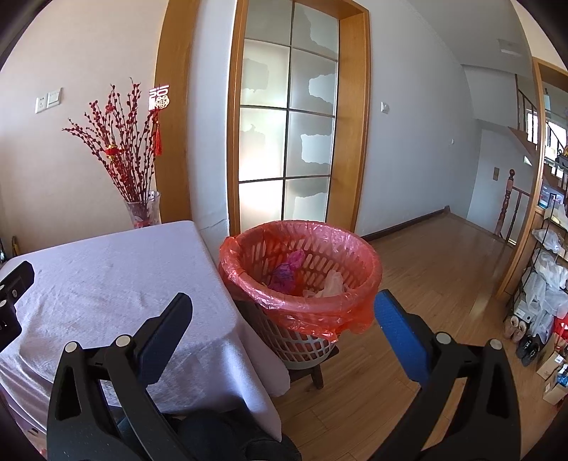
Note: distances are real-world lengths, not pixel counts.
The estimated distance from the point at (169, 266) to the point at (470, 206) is 5.9 m.
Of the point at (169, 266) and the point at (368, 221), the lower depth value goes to the point at (169, 266).
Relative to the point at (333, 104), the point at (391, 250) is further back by 0.3 m.
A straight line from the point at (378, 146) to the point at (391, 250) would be 0.9 m long.
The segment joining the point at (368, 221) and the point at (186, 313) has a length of 1.9 m.
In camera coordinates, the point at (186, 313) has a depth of 0.1 m.
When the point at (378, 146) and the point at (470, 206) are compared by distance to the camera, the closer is the point at (378, 146).
